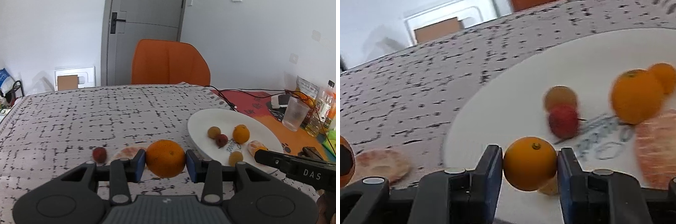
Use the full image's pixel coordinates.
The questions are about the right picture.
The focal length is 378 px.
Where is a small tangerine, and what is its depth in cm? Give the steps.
Location: (530, 163)
Edge pixels: (530, 137), (530, 191)
Size in pixels = 191 - 137 = 54 px
Real size ≈ 1.9 cm
Depth = focal length * real size / size in pixels = 378 * 1.9 / 54 = 13.3 cm
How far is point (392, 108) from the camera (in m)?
0.405
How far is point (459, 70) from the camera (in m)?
0.447
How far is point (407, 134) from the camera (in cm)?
34.7
